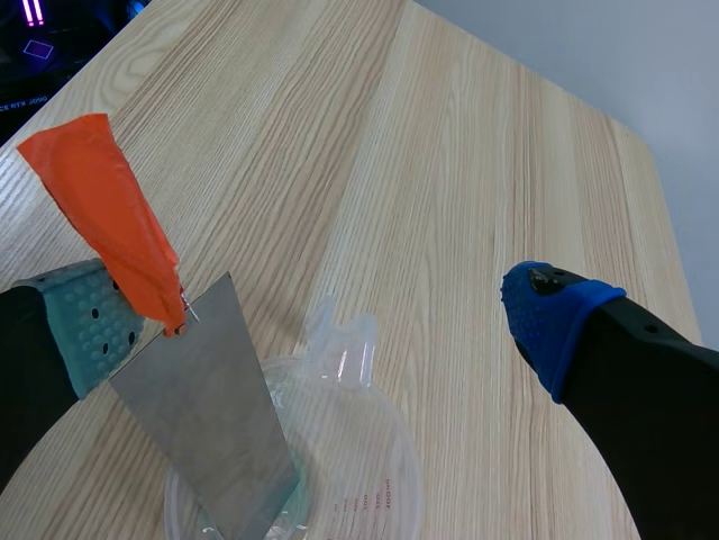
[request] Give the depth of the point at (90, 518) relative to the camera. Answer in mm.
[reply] 194
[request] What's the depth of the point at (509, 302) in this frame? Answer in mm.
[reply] 106
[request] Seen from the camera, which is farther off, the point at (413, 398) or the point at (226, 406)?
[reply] point at (413, 398)
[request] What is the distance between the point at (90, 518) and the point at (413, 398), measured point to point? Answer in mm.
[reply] 182
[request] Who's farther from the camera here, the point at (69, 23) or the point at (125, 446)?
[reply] point at (69, 23)
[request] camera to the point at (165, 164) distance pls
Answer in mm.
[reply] 295
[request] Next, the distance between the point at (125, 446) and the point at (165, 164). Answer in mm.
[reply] 178
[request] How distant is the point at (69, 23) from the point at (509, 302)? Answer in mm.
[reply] 1118
